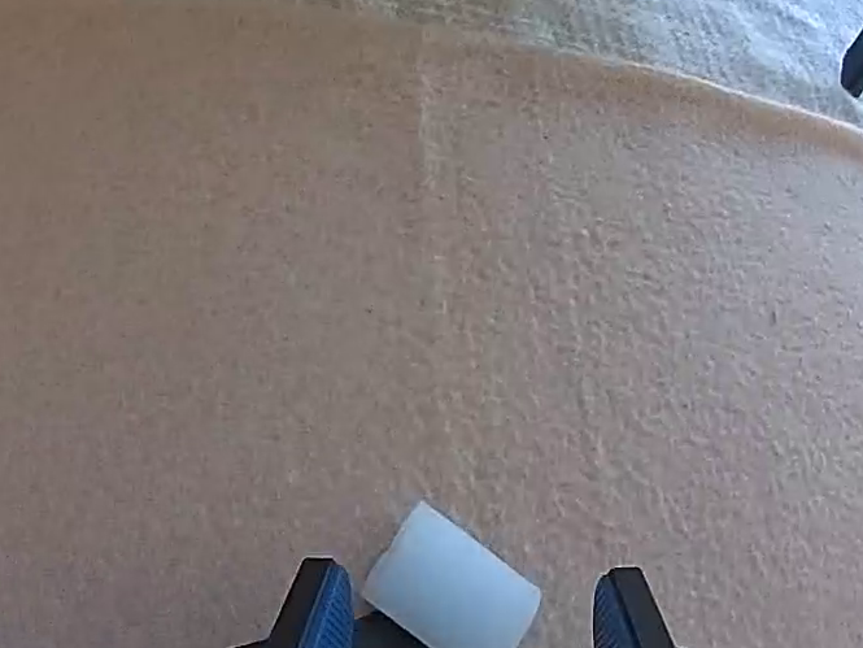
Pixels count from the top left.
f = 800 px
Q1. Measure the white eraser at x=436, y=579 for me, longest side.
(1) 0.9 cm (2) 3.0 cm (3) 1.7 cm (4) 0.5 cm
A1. (2) 3.0 cm

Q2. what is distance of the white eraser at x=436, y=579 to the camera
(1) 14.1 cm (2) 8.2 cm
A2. (1) 14.1 cm

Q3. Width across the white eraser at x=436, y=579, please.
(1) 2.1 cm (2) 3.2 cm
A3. (1) 2.1 cm

